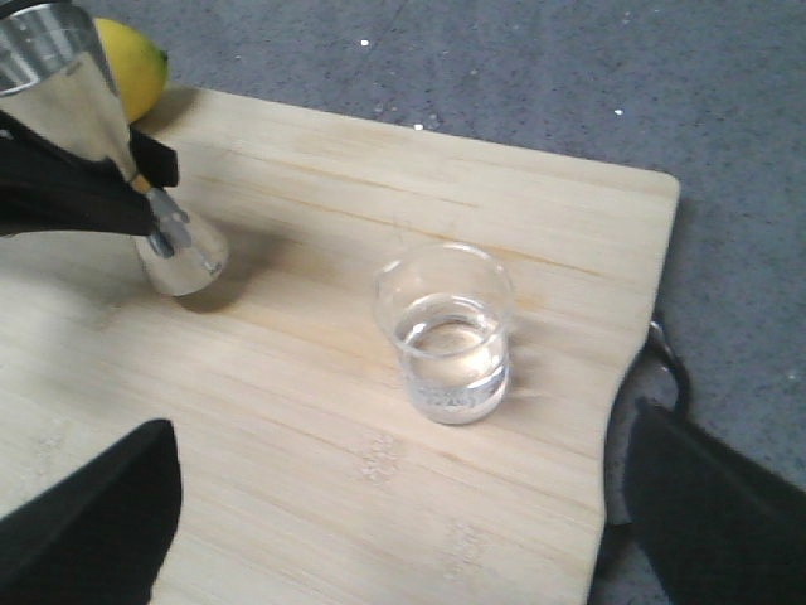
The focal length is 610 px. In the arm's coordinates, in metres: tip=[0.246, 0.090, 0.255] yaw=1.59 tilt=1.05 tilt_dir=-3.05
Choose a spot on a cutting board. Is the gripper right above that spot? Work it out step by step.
Cutting board: pixel (329, 494)
Spot straight below the gripper: (461, 603)
Offset right in the image ≈ -0.047 m
Offset up in the image ≈ 0.040 m
Image right, in the arm's axes = (cos(yaw), sin(yaw)) = (cos(1.59), sin(1.59)) = (-0.019, 1.000)
Image up, in the arm's axes = (-sin(yaw), cos(yaw)) = (-1.000, -0.019)
Move = offset right × image right + offset up × image up = -0.047 × (-0.019, 1.000) + 0.040 × (-1.000, -0.019) = (-0.039, -0.048) m
Goal = tip + move = (0.246, 0.090) + (-0.039, -0.048) = (0.207, 0.042) m
Distance to move = √((-0.039)² + (-0.048)²) = 0.062 m
Lined up (within 0.02 m)? 0.062 ≥ 0.02, so no
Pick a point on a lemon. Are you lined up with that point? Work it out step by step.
Lemon: pixel (139, 63)
Spot straight below the gripper: (461, 603)
Offset right in the image ≈ -0.155 m
Offset up in the image ≈ 0.275 m
Image right, in the arm's axes = (cos(yaw), sin(yaw)) = (cos(1.59), sin(1.59)) = (-0.019, 1.000)
Image up, in the arm's axes = (-sin(yaw), cos(yaw)) = (-1.000, -0.019)
Move = offset right × image right + offset up × image up = -0.155 × (-0.019, 1.000) + 0.275 × (-1.000, -0.019) = (-0.272, -0.160) m
Goal = tip + move = (0.246, 0.090) + (-0.272, -0.160) = (-0.026, -0.070) m
Distance to move = √((-0.272)² + (-0.160)²) = 0.316 m
Lined up (within 0.02 m)? 0.316 ≥ 0.02, so no
